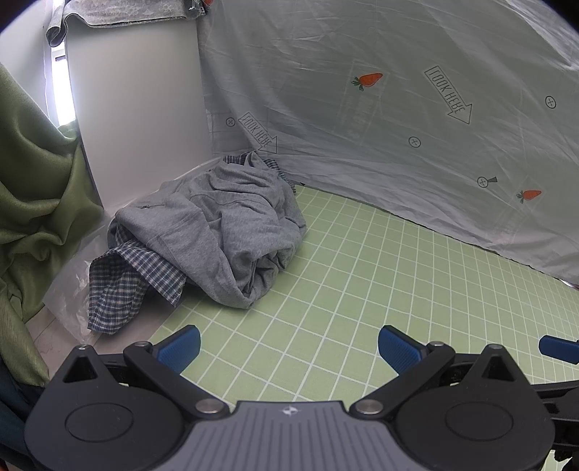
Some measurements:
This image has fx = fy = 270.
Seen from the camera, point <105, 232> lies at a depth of 44.4 cm.
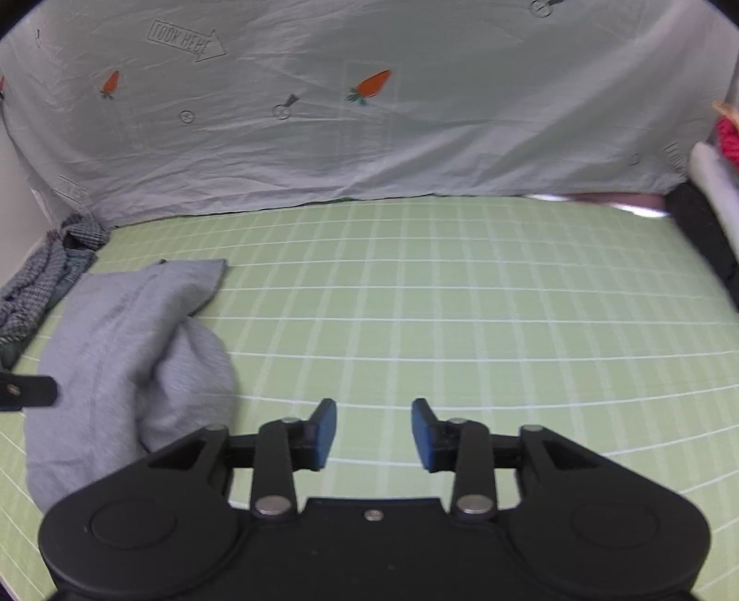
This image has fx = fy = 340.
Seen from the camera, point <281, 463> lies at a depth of 7.0 cm.
